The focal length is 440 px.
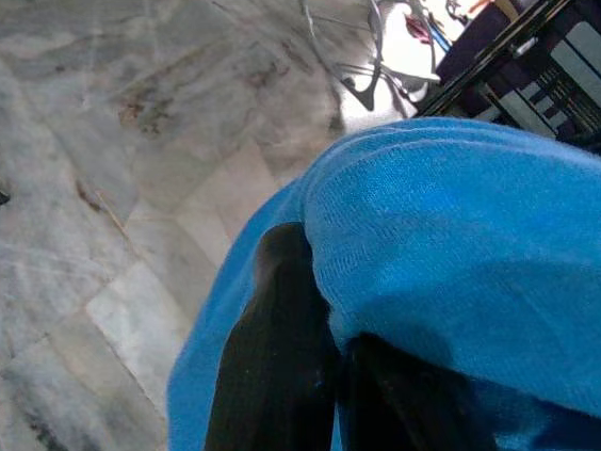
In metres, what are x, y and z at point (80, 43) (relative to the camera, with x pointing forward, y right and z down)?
(1.049, -0.539, -0.447)

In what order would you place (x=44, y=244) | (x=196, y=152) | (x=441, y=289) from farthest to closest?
(x=196, y=152), (x=44, y=244), (x=441, y=289)

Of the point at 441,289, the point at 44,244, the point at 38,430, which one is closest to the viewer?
the point at 441,289

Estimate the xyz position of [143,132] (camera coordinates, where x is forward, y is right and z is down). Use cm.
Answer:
(101.3, -36.9, -21.8)

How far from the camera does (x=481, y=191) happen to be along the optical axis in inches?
2.69

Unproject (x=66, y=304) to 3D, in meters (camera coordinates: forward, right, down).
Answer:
(0.744, -0.406, 0.137)

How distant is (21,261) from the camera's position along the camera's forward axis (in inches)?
29.17

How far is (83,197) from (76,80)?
320 millimetres

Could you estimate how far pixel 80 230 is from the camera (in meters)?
0.817

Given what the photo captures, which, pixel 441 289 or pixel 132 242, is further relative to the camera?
pixel 132 242

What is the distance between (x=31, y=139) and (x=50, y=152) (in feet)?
0.146

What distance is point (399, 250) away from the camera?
62 millimetres

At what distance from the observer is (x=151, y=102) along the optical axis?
107.8cm

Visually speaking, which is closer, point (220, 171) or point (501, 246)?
point (501, 246)

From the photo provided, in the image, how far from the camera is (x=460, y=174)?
70 mm

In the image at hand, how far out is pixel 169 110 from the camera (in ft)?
3.607

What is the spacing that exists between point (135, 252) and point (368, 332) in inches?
33.95

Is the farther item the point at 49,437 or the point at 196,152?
the point at 196,152

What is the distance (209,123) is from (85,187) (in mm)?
397

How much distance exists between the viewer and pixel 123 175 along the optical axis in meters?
0.923

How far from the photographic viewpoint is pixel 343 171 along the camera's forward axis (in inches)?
2.96

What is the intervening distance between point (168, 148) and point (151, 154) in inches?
1.99
